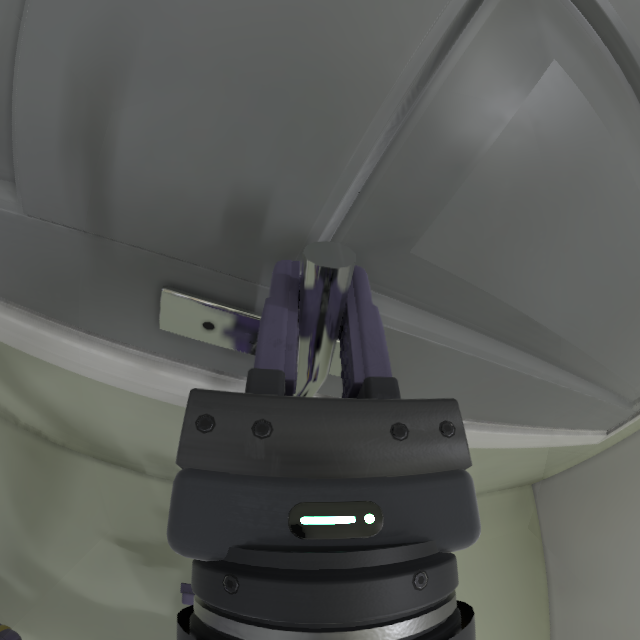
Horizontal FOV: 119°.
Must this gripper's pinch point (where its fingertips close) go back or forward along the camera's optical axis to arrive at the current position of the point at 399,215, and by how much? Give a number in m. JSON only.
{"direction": "forward", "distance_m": 0.019}

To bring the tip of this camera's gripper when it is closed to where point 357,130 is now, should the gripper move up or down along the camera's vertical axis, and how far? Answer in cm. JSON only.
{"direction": "up", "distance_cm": 6.0}

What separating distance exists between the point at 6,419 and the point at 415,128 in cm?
101.5

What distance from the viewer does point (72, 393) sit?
29.4cm

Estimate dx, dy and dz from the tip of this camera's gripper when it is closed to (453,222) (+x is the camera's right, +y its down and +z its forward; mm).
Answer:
(70, -33, 16)

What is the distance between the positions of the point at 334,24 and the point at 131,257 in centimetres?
15.6

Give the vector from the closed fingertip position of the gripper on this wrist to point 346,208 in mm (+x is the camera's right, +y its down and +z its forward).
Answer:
(14, -38, 19)

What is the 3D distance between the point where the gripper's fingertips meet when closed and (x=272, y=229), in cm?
3.9

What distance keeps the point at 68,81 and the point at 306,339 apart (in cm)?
16.2

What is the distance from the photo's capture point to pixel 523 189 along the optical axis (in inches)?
4.99

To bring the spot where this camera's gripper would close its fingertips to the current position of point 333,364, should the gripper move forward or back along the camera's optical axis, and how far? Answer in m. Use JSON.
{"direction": "forward", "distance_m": 0.097}

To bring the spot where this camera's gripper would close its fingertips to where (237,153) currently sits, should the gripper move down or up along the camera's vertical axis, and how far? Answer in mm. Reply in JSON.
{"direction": "up", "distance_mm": 53}

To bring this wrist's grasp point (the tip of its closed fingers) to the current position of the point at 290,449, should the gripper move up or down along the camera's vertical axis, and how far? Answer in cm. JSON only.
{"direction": "down", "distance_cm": 4.6}

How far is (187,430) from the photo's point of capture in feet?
0.200

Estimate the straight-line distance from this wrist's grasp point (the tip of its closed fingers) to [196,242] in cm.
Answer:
7.2

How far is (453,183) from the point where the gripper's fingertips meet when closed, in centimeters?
8.1

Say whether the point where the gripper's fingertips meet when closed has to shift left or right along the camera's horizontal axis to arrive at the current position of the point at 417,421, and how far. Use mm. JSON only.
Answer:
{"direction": "right", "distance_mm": 24}

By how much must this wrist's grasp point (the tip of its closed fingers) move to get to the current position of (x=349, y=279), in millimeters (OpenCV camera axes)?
(10, 5, -33)

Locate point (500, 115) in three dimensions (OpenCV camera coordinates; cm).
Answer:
(8.2, -9.3, 10.1)

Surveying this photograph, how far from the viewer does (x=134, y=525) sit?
0.534 meters
